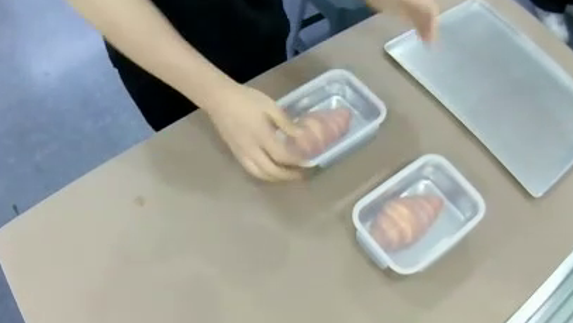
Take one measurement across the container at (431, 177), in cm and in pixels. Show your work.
Physical size ≈ 14.1 cm
Edge pixels: (388, 179), (446, 253)
Apparent size = √((446 - 388)² + (253 - 179)²) = 94 px
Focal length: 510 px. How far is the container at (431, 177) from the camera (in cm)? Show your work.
Depth = focal length · physical size / apparent size = 510 · 14.1 / 94 = 76.5 cm
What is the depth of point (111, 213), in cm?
81.0
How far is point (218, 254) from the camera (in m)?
0.771
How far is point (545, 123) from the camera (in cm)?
84.4
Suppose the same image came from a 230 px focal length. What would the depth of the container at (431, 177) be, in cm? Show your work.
Depth = focal length · physical size / apparent size = 230 · 14.1 / 94 = 34.5 cm
